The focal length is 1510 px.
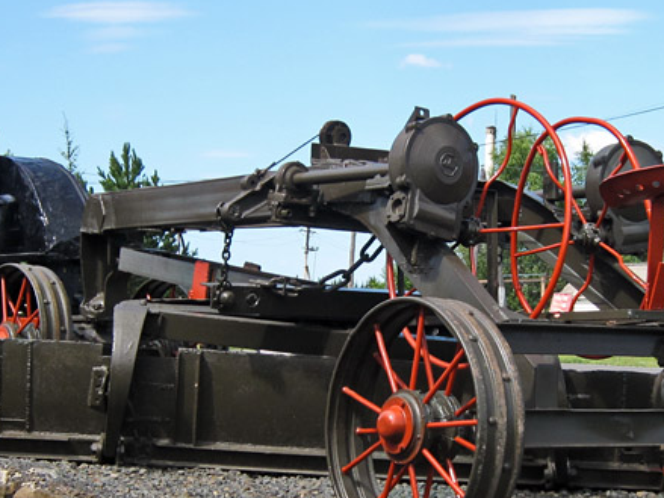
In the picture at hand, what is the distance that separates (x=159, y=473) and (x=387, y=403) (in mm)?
2544

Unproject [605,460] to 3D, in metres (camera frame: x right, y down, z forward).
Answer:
(1.48, 1.15, 8.11)

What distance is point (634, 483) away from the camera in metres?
8.07

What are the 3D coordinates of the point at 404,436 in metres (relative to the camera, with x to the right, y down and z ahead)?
(0.30, 0.76, 6.14)

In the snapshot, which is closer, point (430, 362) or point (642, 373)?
point (430, 362)

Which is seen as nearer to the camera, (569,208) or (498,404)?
(498,404)

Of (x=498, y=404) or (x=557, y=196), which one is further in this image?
(x=557, y=196)

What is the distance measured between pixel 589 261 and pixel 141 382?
8.98 ft

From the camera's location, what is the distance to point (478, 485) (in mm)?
5594

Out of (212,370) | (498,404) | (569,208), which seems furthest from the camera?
(212,370)

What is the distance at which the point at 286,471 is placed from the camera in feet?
27.6

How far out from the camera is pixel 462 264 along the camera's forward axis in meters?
7.14

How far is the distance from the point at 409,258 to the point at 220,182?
193 cm

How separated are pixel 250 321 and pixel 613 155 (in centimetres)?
236

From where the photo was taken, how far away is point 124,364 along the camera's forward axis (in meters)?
8.65

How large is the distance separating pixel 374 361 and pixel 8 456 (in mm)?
3106

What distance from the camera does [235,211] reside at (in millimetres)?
8542

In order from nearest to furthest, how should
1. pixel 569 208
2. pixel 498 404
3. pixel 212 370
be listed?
1. pixel 498 404
2. pixel 569 208
3. pixel 212 370

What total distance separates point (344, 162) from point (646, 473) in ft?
7.63

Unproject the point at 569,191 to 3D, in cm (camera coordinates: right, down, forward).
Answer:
(102, -25, 651)

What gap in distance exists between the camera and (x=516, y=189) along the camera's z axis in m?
7.51

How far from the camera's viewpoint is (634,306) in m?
7.44

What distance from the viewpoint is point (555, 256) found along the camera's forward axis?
25.6 ft
